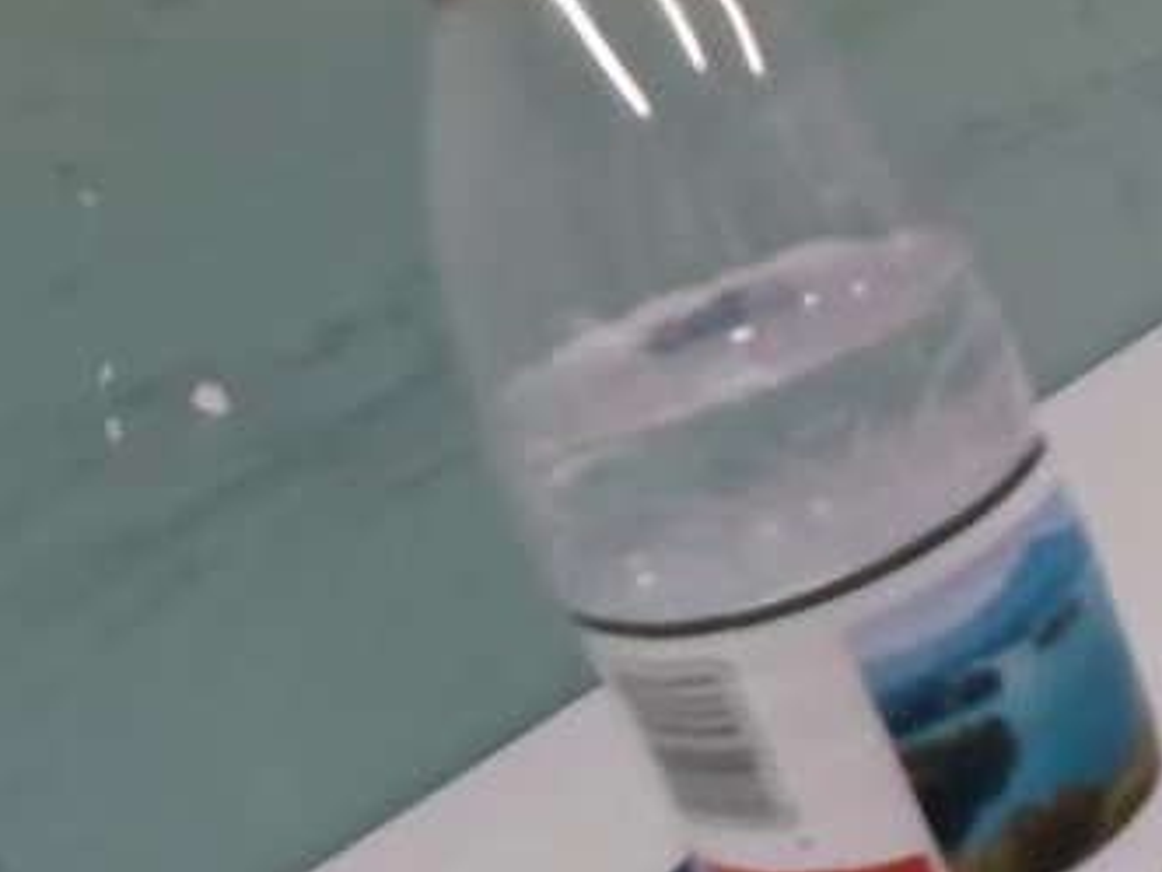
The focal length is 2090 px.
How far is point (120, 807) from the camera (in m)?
0.539
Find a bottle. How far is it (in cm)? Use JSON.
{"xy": [799, 516], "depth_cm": 24.3}
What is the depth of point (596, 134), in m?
0.243
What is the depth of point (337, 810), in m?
0.565
